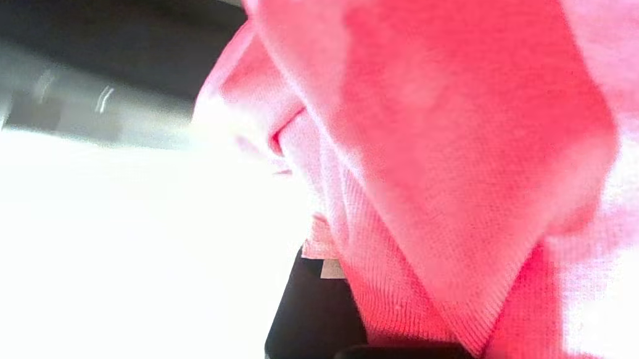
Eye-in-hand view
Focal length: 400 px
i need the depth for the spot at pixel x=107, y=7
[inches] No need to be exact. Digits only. 10
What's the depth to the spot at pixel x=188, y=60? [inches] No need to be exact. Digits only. 12
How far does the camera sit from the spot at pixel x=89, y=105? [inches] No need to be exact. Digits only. 12
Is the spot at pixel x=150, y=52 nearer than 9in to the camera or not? No
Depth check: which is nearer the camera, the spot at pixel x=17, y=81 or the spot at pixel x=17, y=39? spot at pixel x=17, y=39
